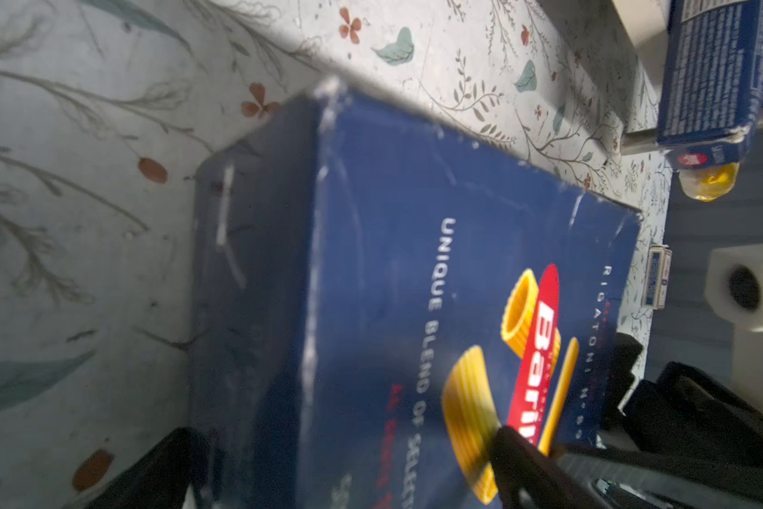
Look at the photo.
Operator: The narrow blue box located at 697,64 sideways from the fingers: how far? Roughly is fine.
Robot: Close to 8 inches right.
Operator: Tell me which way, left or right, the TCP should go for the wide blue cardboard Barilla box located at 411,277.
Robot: Pretty sure it's right.
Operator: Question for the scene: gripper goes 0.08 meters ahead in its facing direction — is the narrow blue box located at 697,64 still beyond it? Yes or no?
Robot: Yes.
